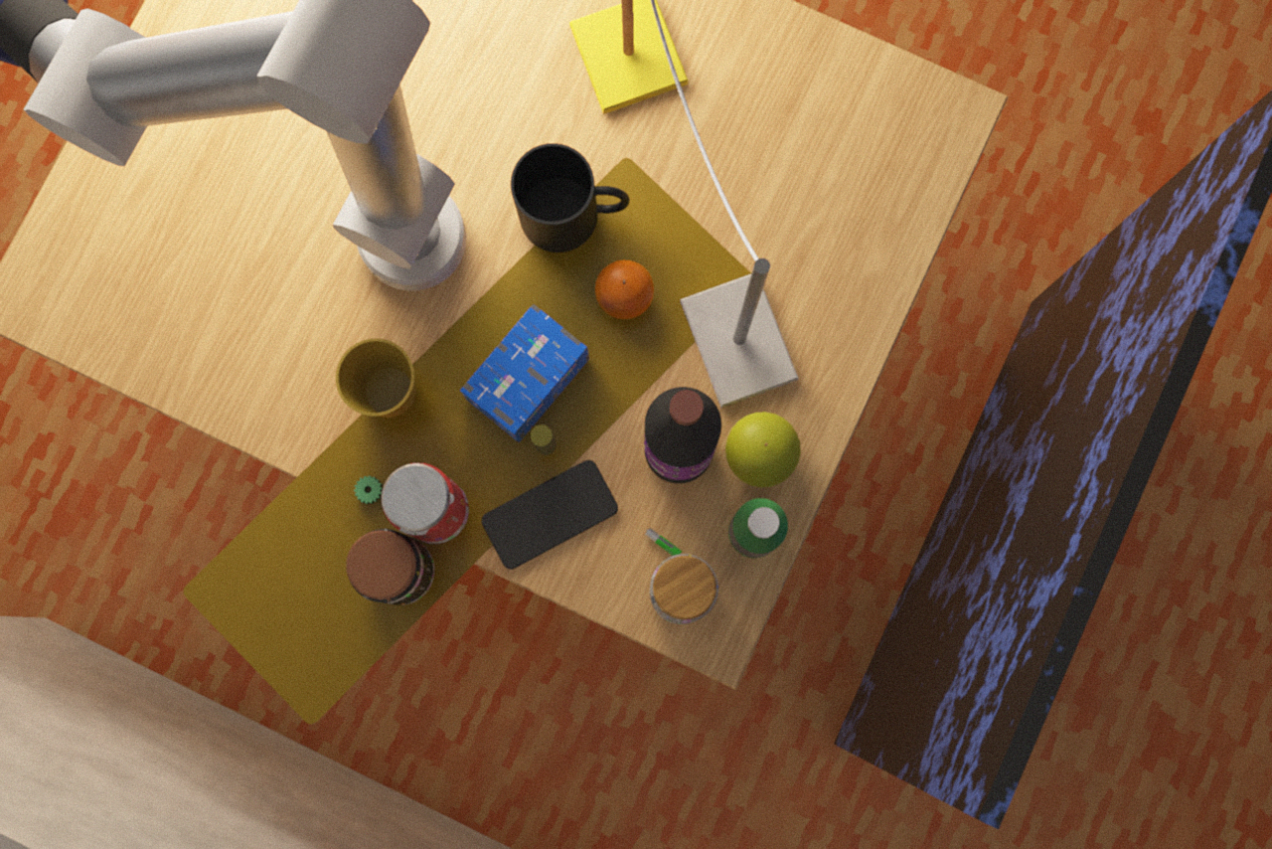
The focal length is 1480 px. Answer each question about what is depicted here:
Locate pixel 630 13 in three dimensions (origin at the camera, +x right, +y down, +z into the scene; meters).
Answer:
(-0.006, -0.436, 1.577)

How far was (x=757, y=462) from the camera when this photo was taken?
5.131 ft

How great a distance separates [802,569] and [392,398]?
87.3cm

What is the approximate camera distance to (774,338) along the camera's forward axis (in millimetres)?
1640

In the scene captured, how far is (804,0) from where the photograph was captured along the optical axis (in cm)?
242.7

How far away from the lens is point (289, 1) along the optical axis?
1.716 meters

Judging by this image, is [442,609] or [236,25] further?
[442,609]

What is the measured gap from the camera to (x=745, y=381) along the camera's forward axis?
163.3 centimetres

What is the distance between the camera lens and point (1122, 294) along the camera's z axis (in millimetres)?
1696

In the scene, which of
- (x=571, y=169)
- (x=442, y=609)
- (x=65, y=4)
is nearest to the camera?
(x=65, y=4)

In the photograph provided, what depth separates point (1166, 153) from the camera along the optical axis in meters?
2.386

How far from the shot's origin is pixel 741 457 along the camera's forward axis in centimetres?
157.0

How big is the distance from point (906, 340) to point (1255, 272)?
1.858ft

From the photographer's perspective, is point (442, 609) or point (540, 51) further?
point (442, 609)

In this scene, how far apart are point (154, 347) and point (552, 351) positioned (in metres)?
0.453

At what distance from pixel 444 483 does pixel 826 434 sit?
0.434 meters

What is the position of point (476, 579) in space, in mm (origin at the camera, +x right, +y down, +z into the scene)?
(-246, 238, 2292)
